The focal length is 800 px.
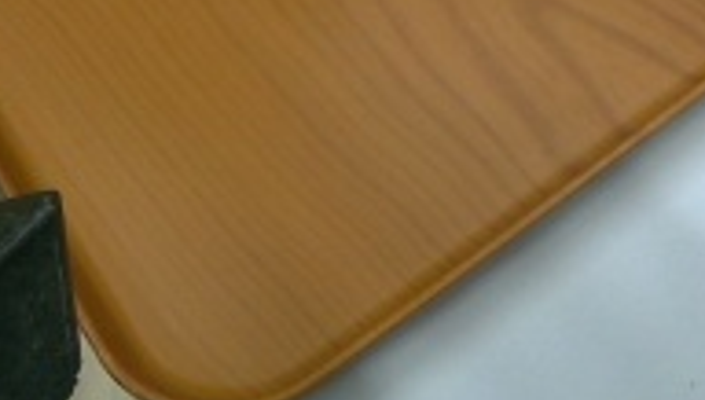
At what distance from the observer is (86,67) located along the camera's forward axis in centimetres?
22.4

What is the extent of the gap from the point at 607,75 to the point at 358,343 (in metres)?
0.097

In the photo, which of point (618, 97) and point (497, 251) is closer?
point (497, 251)

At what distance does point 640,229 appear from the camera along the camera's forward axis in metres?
0.190

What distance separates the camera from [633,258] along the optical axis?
18.7cm

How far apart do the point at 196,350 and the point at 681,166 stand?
4.95 inches

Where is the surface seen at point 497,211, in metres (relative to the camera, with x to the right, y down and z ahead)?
(0.035, 0.003, 0.193)

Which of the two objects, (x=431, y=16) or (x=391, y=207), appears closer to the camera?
(x=391, y=207)

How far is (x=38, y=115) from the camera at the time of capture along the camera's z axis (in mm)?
218

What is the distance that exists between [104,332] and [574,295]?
0.355ft

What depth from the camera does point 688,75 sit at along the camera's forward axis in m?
0.204

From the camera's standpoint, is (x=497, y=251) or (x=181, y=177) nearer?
(x=497, y=251)

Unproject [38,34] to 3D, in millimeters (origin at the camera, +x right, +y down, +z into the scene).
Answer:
(-89, -47, 231)

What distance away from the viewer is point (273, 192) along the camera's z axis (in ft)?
0.659

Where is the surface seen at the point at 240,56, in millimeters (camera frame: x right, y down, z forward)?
(-30, -40, 220)

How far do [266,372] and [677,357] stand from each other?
9.2 centimetres

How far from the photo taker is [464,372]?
0.179m

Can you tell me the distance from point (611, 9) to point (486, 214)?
72 millimetres

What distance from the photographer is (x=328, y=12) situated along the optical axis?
8.83 inches

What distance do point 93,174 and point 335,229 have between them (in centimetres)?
6.5

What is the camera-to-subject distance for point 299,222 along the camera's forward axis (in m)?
0.196
